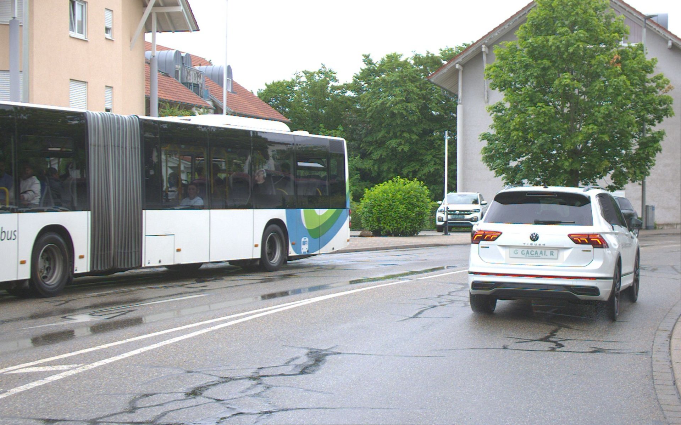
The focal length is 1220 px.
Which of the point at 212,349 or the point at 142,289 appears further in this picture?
the point at 142,289

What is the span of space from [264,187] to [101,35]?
67.9 ft

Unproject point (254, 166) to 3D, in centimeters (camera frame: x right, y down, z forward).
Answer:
(-183, -90, 2668)

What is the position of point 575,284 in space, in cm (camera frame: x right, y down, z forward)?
(272, 87, 1392)

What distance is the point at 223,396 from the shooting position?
9140mm

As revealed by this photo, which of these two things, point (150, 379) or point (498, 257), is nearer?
point (150, 379)

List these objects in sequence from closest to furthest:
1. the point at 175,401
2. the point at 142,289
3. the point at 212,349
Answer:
the point at 175,401 < the point at 212,349 < the point at 142,289

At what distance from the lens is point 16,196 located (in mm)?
17772

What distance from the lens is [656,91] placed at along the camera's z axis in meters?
49.9

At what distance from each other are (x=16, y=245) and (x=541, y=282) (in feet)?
23.7

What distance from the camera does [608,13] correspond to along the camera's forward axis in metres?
50.3

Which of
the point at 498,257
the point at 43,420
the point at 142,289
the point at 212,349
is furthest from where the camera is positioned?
the point at 142,289

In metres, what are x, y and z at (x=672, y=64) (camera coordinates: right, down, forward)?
(16.43, -7.00, 59.75)

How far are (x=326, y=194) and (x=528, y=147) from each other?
2790 cm

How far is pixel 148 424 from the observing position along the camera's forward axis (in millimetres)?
8097

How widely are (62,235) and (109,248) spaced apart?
3.56 ft

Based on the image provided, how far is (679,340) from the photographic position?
13.6 m

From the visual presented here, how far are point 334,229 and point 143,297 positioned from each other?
822cm

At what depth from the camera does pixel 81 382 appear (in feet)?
31.8

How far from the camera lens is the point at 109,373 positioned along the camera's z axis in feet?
33.6

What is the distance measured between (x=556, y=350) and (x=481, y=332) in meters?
1.12

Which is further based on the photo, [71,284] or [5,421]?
[71,284]

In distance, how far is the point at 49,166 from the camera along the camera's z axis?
17727 millimetres
